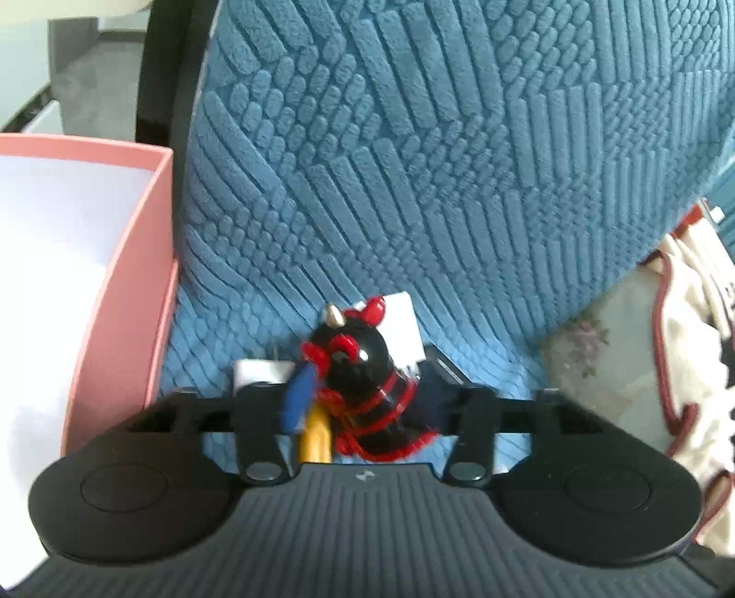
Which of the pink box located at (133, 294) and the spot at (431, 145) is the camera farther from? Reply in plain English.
Depth comparison of the pink box located at (133, 294) and the spot at (431, 145): the farther is the spot at (431, 145).
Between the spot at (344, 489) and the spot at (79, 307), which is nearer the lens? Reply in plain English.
Between the spot at (79, 307) and the spot at (344, 489), the one more in the foreground is the spot at (344, 489).
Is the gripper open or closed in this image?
The gripper is open.
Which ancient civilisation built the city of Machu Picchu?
Machu Picchu was built by the Inca civilisation.
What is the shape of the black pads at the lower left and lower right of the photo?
Rounded, roughly oval
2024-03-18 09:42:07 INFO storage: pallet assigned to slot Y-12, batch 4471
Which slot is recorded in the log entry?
Slot Y-12
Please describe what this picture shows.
The picture shows a black gripper in front of a shiny black and red object with a pale horn-like point, set against blue textured fabric, with a pink-edged container on the left and a cream item with red trim on the right.
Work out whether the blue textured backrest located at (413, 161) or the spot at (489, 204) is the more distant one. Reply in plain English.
For the blue textured backrest located at (413, 161) versus the spot at (489, 204), the deeper object is the spot at (489, 204).
